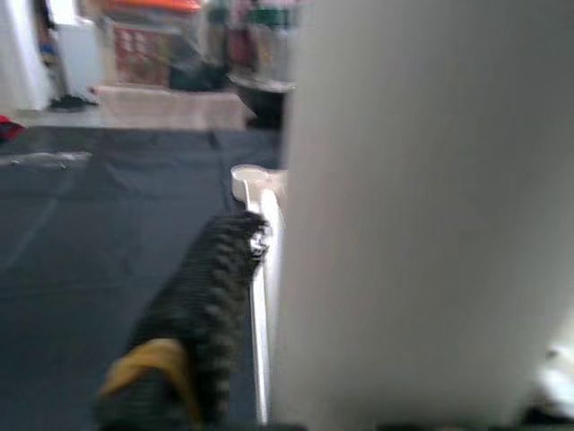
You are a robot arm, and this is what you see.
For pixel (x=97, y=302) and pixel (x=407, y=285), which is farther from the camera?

pixel (x=97, y=302)

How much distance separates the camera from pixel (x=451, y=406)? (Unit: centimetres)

7.1 centimeters

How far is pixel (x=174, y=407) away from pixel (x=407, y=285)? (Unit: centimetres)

4.6 centimeters

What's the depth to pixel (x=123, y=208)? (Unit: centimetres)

49.9 centimeters

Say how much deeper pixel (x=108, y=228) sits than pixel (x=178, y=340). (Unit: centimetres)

38.1 centimeters

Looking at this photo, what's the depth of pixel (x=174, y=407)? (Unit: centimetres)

6.2 centimeters

